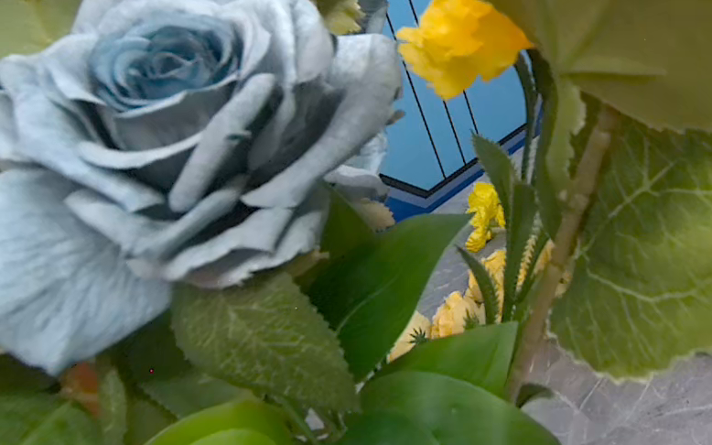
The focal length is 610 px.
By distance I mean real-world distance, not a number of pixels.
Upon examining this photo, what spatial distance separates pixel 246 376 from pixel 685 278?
97 millimetres

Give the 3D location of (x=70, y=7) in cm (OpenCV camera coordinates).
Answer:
(-6.4, -4.9, 16.8)

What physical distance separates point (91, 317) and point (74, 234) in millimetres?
16

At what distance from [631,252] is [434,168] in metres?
0.736

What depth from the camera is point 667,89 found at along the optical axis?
0.082 m

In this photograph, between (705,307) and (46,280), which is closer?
(705,307)

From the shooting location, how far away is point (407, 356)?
179 mm

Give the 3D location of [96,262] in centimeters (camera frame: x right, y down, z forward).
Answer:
(-4.9, 0.6, 14.5)

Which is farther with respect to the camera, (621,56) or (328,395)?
(328,395)

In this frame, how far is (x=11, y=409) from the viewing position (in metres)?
0.177

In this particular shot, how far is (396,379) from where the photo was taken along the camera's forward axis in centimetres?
16.8

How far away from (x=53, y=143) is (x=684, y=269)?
121mm

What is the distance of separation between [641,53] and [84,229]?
0.114 meters

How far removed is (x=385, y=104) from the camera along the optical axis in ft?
0.448

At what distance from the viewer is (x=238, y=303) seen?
0.144 metres

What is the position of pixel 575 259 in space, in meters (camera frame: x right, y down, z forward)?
(0.044, 0.007, 0.119)

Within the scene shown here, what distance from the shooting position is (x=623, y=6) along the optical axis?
77mm

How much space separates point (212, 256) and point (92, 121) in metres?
0.038

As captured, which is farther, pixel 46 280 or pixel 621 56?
pixel 46 280

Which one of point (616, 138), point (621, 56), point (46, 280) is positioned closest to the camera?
point (621, 56)

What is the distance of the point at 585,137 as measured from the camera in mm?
111

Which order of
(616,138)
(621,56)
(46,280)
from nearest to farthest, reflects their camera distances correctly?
(621,56), (616,138), (46,280)

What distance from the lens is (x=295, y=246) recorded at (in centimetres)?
13.7
